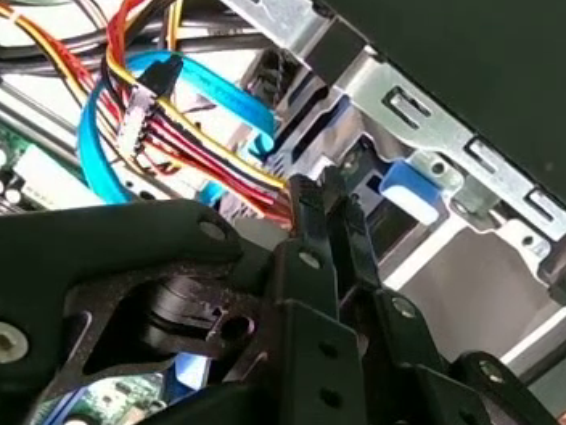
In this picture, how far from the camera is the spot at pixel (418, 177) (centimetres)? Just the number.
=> 17.1
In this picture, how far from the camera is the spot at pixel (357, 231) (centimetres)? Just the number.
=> 15.1
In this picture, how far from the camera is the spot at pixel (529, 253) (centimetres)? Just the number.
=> 18.4
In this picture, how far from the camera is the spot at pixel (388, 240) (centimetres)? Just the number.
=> 18.5
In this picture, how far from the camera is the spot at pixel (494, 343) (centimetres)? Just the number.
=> 22.4
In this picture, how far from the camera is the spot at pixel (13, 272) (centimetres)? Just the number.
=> 8.0
